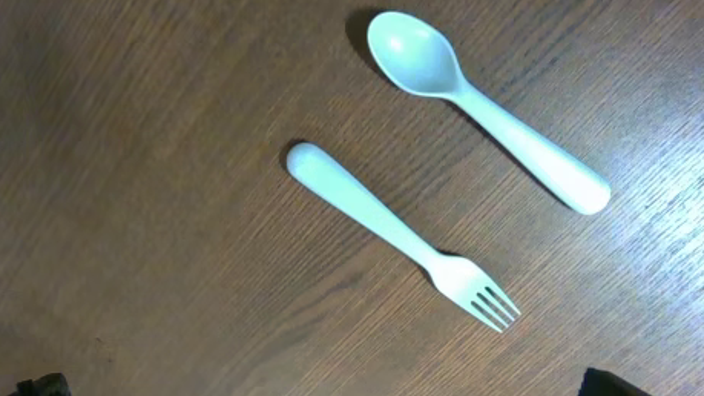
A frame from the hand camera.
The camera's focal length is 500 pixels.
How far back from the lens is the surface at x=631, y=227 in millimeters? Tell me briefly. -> I'd estimate 292 millimetres.
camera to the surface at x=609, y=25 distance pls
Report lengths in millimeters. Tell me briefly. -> Somewhere near 268 millimetres.
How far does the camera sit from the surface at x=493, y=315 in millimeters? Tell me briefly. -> The surface at x=493, y=315 sits about 304 millimetres away.
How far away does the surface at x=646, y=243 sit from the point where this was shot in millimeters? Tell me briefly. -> Looks like 294 millimetres.
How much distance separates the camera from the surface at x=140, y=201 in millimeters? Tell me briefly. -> About 295 millimetres from the camera.
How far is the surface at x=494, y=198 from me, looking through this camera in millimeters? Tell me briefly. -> Maybe 290 millimetres.
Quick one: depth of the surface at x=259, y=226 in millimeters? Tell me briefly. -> I'd estimate 297 millimetres.
